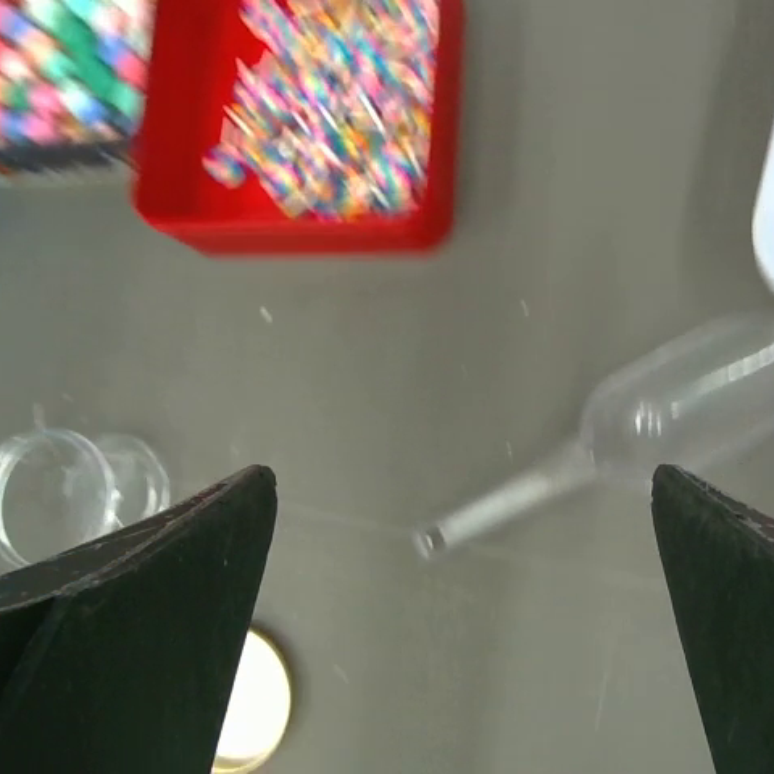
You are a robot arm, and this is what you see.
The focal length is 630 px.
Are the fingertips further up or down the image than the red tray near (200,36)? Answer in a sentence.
The fingertips are further down in the image.
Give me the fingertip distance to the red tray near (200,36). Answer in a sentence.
From the end effector fingertips to the red tray near (200,36) it is 41.8 cm.
